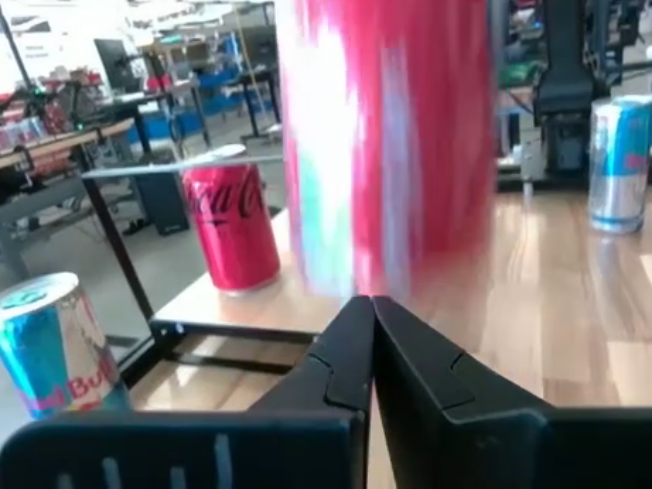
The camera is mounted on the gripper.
1. Tell me how wide the red can at <225, 204> is. Answer in cm.
Around 6.2 centimetres across.
2. Can you tell how far the red can at <225, 204> is from the camera? Answer in cm.
37.8 centimetres or so.
3. how long is the thing, the red can at <225, 204>
Answer in cm.
11.3 centimetres.
